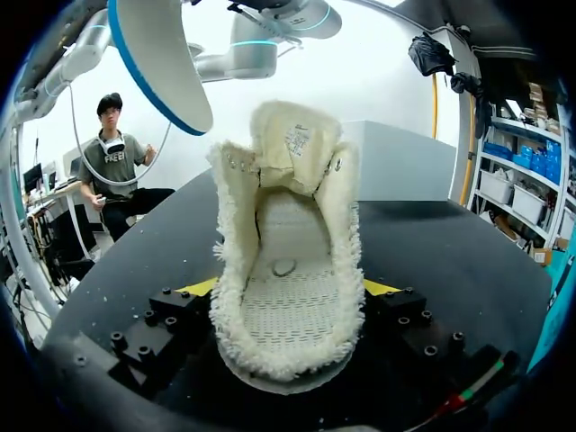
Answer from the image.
> I'm trying to tell which is farther from the camera, point (186, 272) or point (220, 83).
point (220, 83)
> how far away is point (238, 152) from the camera in this shot
about 13.7 cm
> Which sits closer to the camera, point (425, 290) or point (273, 323), in this frame?
point (273, 323)
> Estimate how far from the lens point (301, 171) is.
about 17.5 cm
> Would you say point (299, 67) lies more than 270 cm from where the camera is?
no
> In three-dimensional space, how far apart are point (273, 323) and point (301, 171)?
about 13.2 cm
> Estimate how far point (238, 152) lies from point (425, 290) in the physical scene.
about 19.2 cm
